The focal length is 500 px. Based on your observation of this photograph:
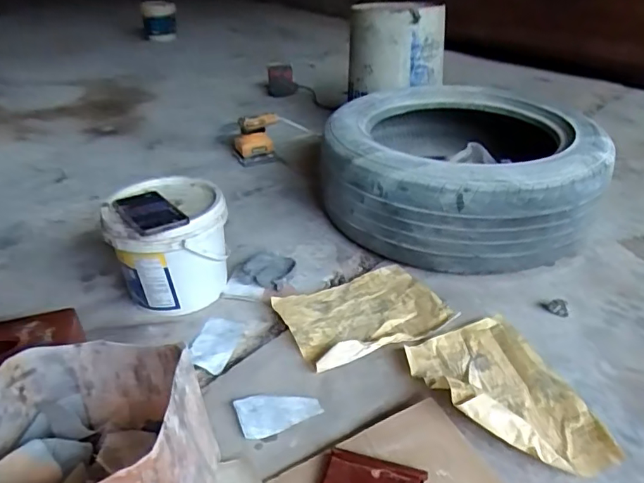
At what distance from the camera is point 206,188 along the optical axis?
89.0 cm

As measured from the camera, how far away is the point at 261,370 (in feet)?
2.52

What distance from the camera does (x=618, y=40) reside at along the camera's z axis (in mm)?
1639

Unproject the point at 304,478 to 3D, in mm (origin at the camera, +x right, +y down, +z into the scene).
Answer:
(-21, 282, 601)

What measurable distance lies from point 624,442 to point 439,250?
1.273ft

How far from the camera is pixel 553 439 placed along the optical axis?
2.168 feet

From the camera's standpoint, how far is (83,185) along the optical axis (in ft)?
4.32

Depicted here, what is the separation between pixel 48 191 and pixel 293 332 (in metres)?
0.88

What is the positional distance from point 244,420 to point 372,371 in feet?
0.66

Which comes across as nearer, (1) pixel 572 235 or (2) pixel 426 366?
(2) pixel 426 366

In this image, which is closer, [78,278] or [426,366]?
[426,366]

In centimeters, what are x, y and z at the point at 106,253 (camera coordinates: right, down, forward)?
(-44.5, 2.5, 102.8)

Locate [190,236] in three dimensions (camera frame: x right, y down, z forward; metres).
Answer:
(-0.206, -0.008, 0.779)

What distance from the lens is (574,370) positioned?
2.434 feet

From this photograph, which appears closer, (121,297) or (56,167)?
(121,297)

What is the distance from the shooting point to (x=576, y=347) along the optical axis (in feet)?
2.56

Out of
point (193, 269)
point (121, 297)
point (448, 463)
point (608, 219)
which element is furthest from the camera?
point (608, 219)

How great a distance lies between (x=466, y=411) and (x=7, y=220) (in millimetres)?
1088

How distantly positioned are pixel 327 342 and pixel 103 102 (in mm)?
1634

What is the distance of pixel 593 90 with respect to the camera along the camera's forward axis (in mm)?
1755

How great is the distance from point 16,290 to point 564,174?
0.99 m

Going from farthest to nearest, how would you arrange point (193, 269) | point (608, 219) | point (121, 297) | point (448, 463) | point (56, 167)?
1. point (56, 167)
2. point (608, 219)
3. point (121, 297)
4. point (193, 269)
5. point (448, 463)

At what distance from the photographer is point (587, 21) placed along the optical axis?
63.73 inches
